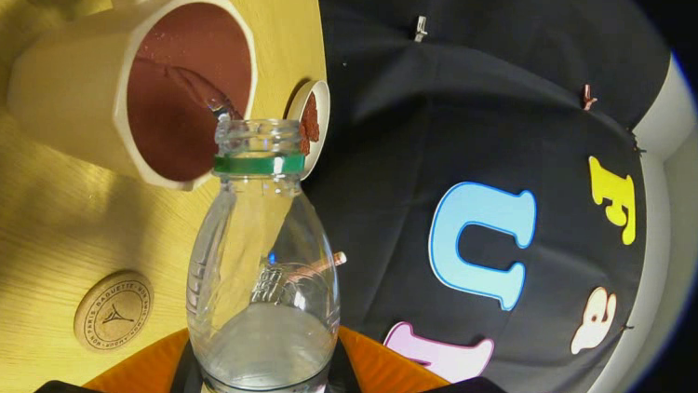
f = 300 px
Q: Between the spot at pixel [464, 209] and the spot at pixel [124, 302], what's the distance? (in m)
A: I get 0.715 m.
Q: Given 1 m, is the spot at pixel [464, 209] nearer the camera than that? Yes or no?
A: yes
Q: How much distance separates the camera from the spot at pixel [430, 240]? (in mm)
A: About 685 mm from the camera.
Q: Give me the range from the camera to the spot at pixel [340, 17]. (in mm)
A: It's roughly 844 mm from the lens.
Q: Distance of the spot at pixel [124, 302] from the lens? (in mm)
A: Approximately 187 mm.
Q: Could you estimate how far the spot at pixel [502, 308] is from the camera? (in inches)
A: 24.9 in or so.
